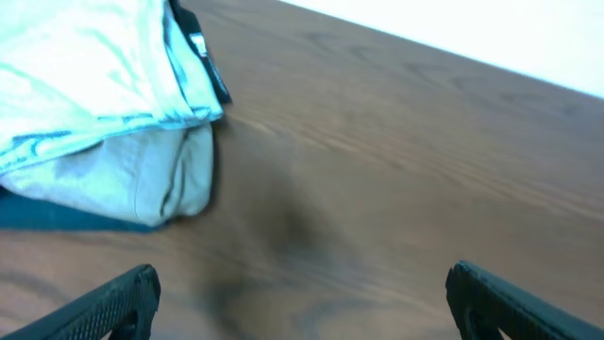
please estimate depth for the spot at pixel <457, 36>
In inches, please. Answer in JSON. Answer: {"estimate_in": 24.0}
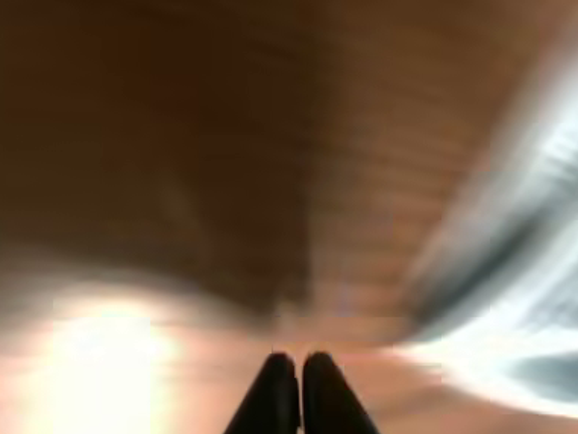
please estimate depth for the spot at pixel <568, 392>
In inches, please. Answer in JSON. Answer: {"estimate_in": 6.1}
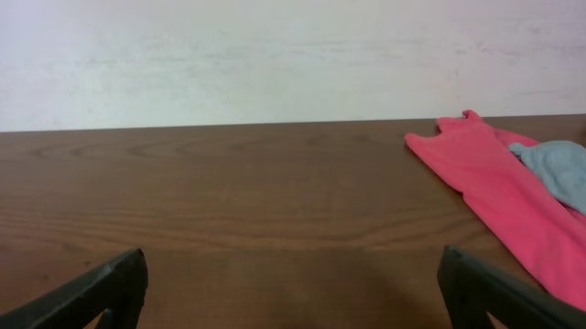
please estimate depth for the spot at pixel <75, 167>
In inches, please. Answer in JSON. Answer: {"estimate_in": 19.7}
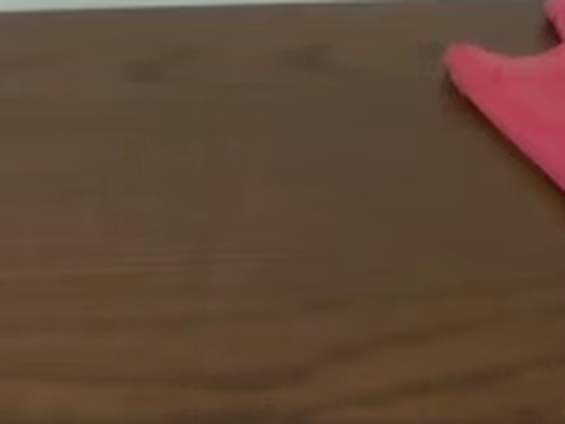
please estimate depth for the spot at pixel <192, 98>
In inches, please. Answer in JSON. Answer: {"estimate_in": 19.9}
